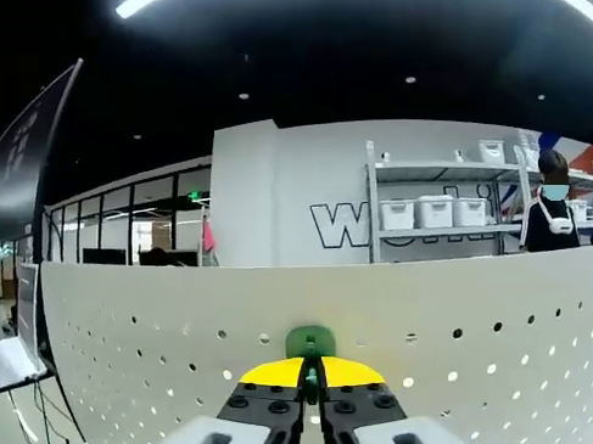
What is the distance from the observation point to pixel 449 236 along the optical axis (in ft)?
7.479

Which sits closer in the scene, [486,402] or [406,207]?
[486,402]

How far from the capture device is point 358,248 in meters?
2.533

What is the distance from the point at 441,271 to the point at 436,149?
288.8cm

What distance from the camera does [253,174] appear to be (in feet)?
8.707

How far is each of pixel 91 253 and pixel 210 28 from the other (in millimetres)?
4216

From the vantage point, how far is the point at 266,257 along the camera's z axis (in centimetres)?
252.7

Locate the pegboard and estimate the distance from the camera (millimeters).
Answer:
(487,352), 93 millimeters

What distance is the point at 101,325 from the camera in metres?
0.152

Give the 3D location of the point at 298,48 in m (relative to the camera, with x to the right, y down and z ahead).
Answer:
(0.004, -1.440, 1.772)

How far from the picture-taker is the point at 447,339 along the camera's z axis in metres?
0.099

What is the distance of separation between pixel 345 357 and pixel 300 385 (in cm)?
4.0

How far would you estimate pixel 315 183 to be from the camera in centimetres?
270.1

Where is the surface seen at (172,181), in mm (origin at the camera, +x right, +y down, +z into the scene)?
(-1901, -633, 3592)

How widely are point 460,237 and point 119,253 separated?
192.15 inches

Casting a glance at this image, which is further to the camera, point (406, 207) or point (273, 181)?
point (273, 181)

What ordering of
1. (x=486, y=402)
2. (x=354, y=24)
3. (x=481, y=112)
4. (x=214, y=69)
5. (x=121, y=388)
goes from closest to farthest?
(x=486, y=402), (x=121, y=388), (x=354, y=24), (x=214, y=69), (x=481, y=112)

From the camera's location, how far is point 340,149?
2.687m

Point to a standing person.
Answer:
(546, 200)

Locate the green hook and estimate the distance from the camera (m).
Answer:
[309, 342], 0.112 m
